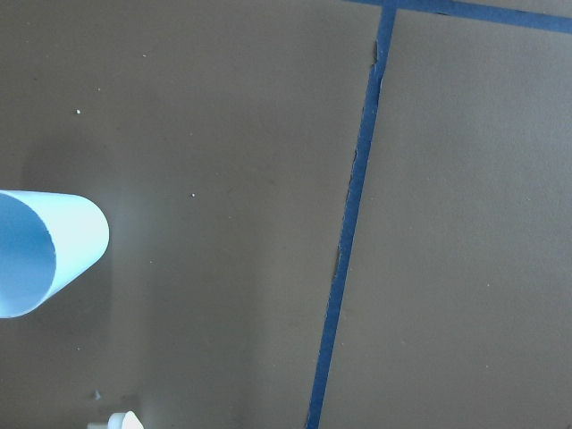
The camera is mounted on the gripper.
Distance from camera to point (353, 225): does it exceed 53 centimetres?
nope
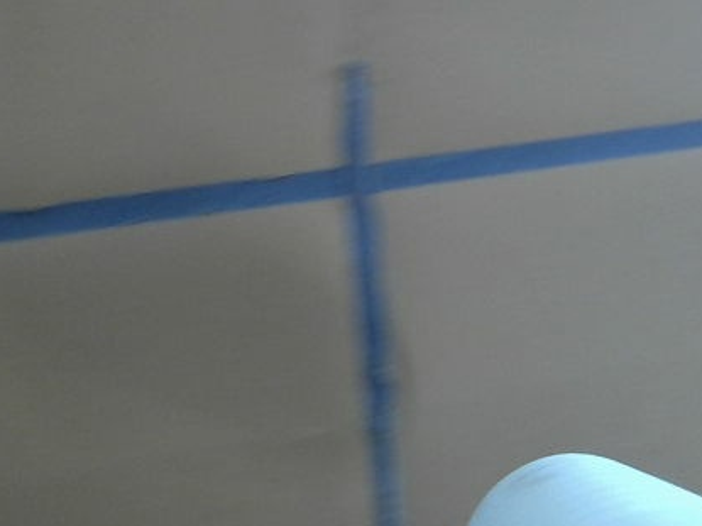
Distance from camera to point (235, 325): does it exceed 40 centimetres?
nope
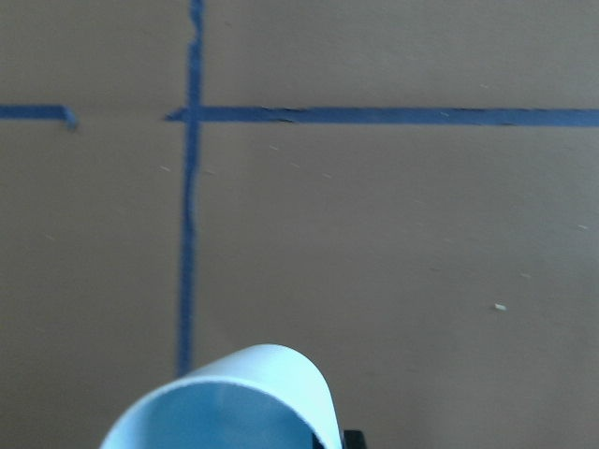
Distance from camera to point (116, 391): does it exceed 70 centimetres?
nope
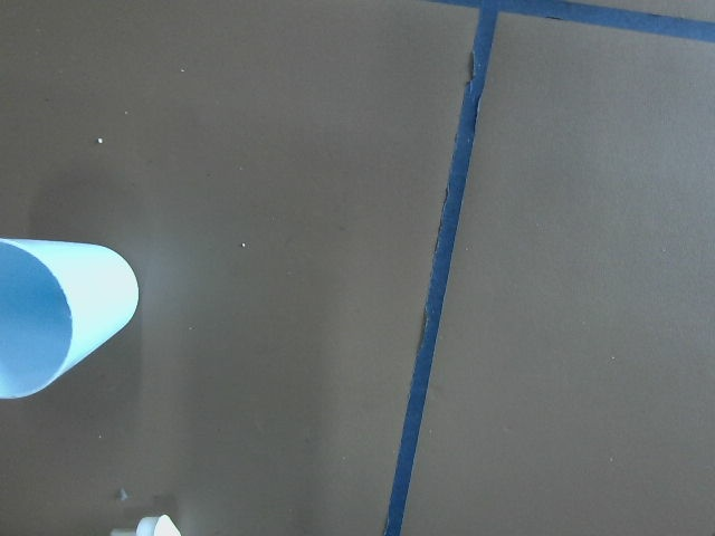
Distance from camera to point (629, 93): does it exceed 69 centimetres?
nope
